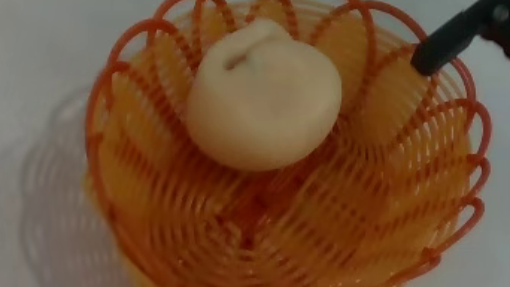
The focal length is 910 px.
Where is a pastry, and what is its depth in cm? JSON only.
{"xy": [263, 96], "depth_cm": 31.3}
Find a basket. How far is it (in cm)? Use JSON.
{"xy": [285, 263], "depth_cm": 30.4}
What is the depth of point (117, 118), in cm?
29.6
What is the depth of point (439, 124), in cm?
35.2
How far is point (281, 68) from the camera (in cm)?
31.9
